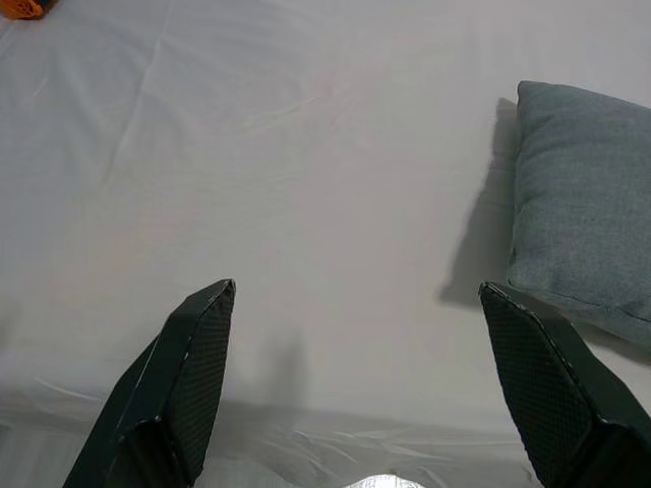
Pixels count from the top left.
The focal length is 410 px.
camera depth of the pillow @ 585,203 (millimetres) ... 296
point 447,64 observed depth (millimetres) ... 556
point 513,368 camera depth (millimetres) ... 92
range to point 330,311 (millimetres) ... 369
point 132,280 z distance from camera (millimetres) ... 394
